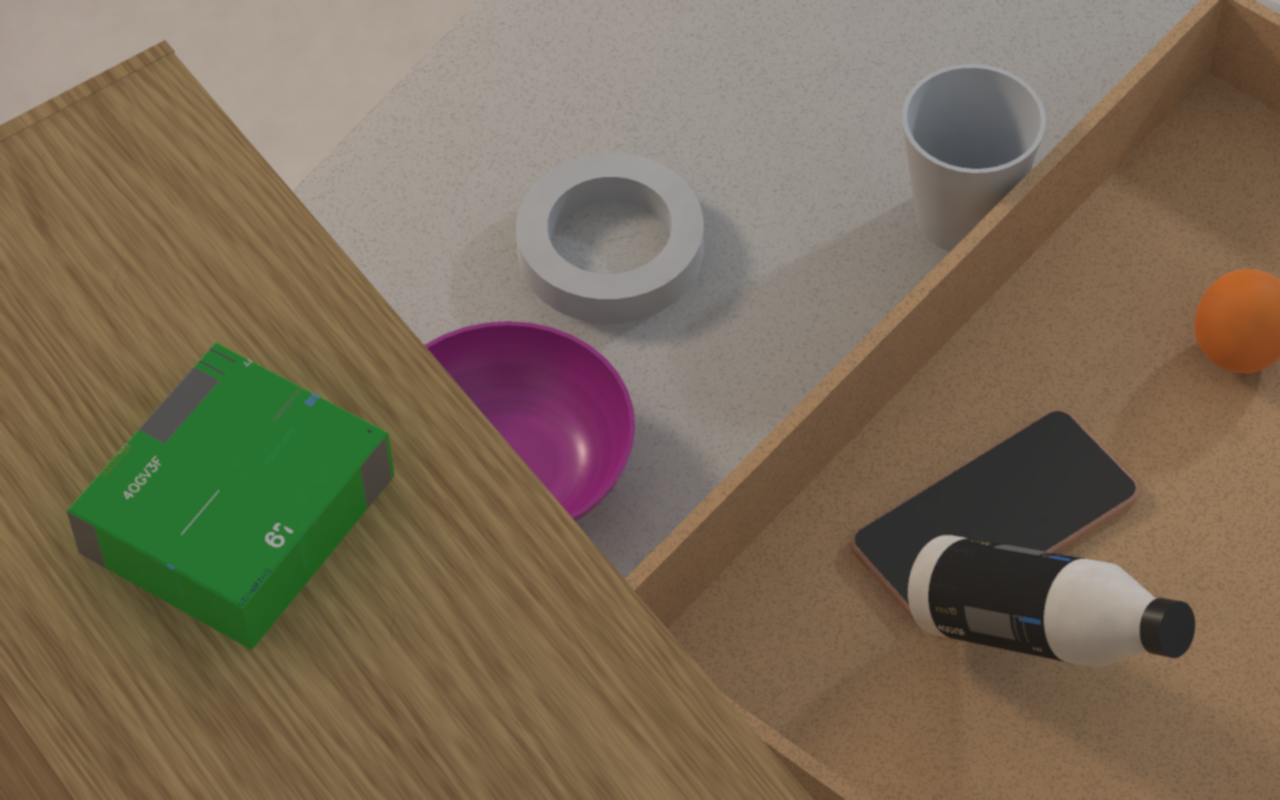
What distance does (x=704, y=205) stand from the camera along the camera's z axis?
6.519 feet

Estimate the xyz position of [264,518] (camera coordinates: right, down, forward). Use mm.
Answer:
(-123, 39, 1047)

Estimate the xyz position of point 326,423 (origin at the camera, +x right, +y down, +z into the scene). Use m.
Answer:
(-0.105, 0.008, 1.069)

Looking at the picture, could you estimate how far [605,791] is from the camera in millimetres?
1016

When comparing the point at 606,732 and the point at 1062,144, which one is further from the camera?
the point at 1062,144

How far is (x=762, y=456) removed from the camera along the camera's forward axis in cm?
178.4

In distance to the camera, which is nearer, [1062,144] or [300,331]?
[300,331]

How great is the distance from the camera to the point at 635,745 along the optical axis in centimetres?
102.6

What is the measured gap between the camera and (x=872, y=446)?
1.874 m

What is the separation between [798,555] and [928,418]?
0.405ft

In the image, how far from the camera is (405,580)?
41.89 inches

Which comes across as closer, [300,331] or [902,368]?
[300,331]

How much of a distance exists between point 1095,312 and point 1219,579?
7.82 inches

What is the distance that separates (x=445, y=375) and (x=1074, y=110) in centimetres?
99.0

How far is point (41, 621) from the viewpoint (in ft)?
3.470

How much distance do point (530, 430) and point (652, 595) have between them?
170mm

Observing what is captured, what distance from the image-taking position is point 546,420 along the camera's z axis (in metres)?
1.888
